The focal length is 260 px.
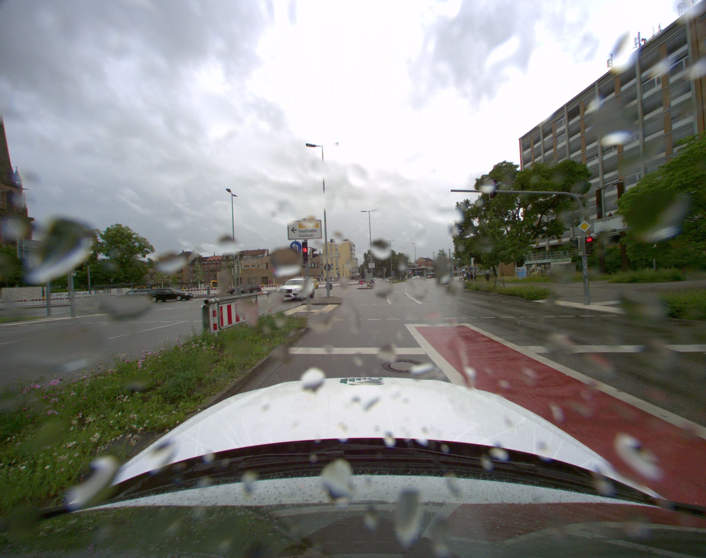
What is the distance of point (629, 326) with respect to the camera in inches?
286

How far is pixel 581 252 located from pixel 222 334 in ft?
160

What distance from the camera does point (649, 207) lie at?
12.3m

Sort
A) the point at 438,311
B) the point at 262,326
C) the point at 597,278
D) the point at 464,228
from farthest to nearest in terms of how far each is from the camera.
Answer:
1. the point at 464,228
2. the point at 597,278
3. the point at 438,311
4. the point at 262,326

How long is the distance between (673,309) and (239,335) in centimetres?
1288

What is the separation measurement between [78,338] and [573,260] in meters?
41.8

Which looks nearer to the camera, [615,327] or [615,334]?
[615,334]

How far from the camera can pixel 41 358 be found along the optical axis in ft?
18.4

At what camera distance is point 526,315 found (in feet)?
32.3

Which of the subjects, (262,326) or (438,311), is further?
(438,311)

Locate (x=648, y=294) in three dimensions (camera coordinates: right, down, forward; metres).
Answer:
(10.04, 0.59, 9.15)

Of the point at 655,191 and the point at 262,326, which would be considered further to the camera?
the point at 655,191

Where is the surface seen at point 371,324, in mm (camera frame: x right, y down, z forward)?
(470, 1547, 8832)

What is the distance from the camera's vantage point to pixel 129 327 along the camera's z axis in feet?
31.3

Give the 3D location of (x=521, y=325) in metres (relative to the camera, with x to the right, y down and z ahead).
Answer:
(4.91, 1.42, 7.92)

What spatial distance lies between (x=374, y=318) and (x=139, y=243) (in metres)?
91.9

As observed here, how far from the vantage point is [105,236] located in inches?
2855

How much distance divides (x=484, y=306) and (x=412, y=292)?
14.5m

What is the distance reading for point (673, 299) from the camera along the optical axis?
832 centimetres

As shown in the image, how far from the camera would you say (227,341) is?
19.7 feet

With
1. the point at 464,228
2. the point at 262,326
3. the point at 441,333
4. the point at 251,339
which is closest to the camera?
the point at 251,339

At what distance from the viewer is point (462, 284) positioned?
102ft

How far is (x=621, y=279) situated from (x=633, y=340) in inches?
891
